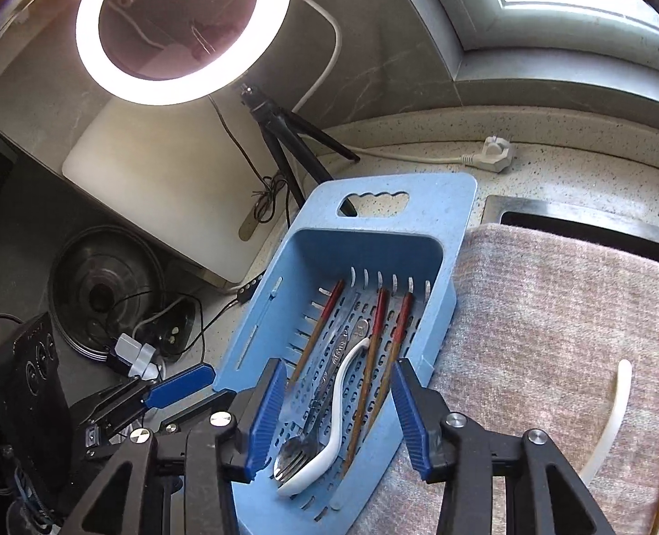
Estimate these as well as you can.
In three-dimensional space, how far apart are the pinkish cloth at (566,318) and the spot at (348,380) in centimetres?
Answer:
Close to 19.4 centimeters.
Measure the straight-line distance from the spot at (317,267) to the spot at (260,508). Answer in centimetres.
Answer:
approx 25.3 centimeters
How much extra distance from the camera does the spot at (260,508) have compared with the pinkish cloth at (566,318) in centimetres?
Answer:
The gap is 3.5 centimeters.
Can you estimate how far the spot at (199,371) is from the spot at (289,106) in centimetres?
Answer:
About 40.8 centimeters.
Guess how far the spot at (409,407) is from the lens. Answer in centimetres.
Answer:
Maybe 8.2 centimeters.
Between the spot at (348,380) and the spot at (301,101), which is at greater depth?
Answer:
the spot at (301,101)
